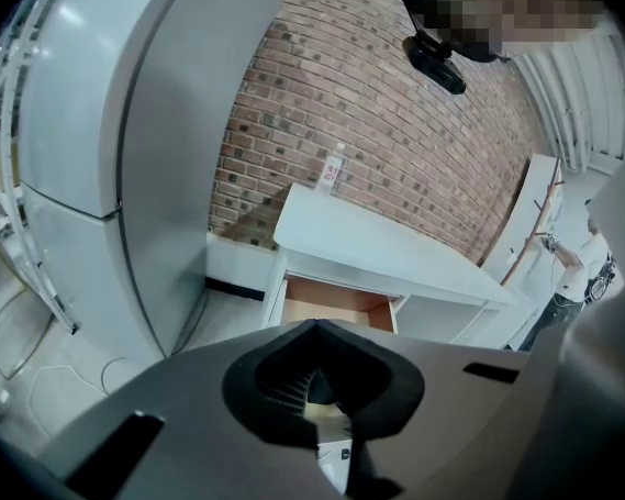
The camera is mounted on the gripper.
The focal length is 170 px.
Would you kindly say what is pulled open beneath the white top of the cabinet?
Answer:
A drawer
Measure the straight-line distance from the drawer at pixel (334, 310) to the bottle at pixel (334, 167). (in metres) Format: JSON
Answer:
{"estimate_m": 0.511}
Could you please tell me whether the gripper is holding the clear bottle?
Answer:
No, the gripper is not holding or touching the bottle.
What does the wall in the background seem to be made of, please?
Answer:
The wall seems to be made of reddish-brown bricks.
How far is the drawer at pixel (334, 310) from where the picture was taken? (in metres) Format: JSON
Answer:
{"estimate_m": 0.442}
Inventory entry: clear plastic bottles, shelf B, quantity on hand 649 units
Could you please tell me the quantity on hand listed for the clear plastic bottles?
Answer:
649 units
distance camera the surface at (223, 137)
(in metres) Format: JSON
Answer:
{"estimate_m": 0.577}
i need the depth for the bottle at pixel (334, 167)
(in metres) Format: JSON
Answer:
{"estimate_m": 0.596}
